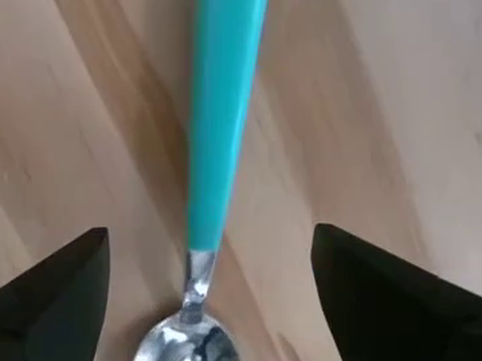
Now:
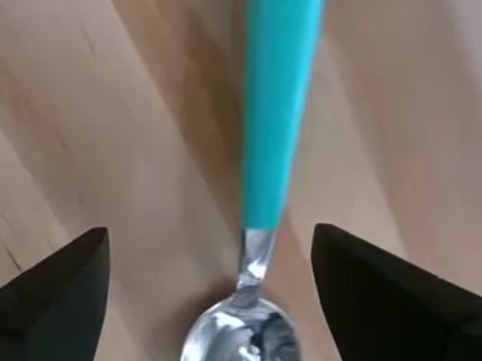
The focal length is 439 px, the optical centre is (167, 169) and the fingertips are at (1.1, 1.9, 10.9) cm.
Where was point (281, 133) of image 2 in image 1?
[222, 168]
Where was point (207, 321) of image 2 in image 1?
[155, 336]
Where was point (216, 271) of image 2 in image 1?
[164, 291]
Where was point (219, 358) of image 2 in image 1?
out of view
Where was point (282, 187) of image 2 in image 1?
[222, 213]
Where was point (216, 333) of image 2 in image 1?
[164, 346]
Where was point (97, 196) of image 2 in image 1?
[58, 218]
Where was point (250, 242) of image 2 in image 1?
[195, 263]
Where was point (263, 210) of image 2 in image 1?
[206, 233]
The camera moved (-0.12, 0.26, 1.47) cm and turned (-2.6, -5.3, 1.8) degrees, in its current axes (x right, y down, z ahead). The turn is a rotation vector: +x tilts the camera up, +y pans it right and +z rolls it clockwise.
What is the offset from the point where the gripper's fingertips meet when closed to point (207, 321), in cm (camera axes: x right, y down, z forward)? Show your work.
In image 1: (155, 336)
Lens distortion: small
With the camera's turn undone = (155, 336) rotated by (2.6, 5.3, -1.8) degrees = (200, 314)
Disparity in x = 200 − 207 = -7 px, too small to triangulate
Estimated depth ≈ 13.2 cm
Right of the camera = (x − centre x) × depth ÷ focal length = (207 − 167) × 13.2 ÷ 439 = 1.2 cm
Down from the camera = (y − centre y) × depth ÷ focal length = (321 − 169) × 13.2 ÷ 439 = 4.6 cm
Offset = (right, down, depth) − fingertips = (1.2, 4.6, 13.2) − (1.1, 1.9, 10.9) = (0.1, 2.7, 2.3) cm
Between the fingers? no
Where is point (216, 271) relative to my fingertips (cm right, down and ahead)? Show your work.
In image 1: (164, 291)
Lens distortion: small
With the camera's turn undone = (164, 291) rotated by (2.6, 5.3, -1.8) degrees = (208, 270)
Disparity in x = 208 − 216 = -8 px, too small to triangulate
Estimated depth ≈ 13.4 cm
Right of the camera = (x − centre x) × depth ÷ focal length = (216 − 167) × 13.4 ÷ 439 = 1.5 cm
Down from the camera = (y − centre y) × depth ÷ focal length = (271 − 169) × 13.4 ÷ 439 = 3.1 cm
Offset = (right, down, depth) − fingertips = (1.5, 3.1, 13.4) − (1.1, 1.9, 10.9) = (0.4, 1.2, 2.5) cm
Between the fingers? no
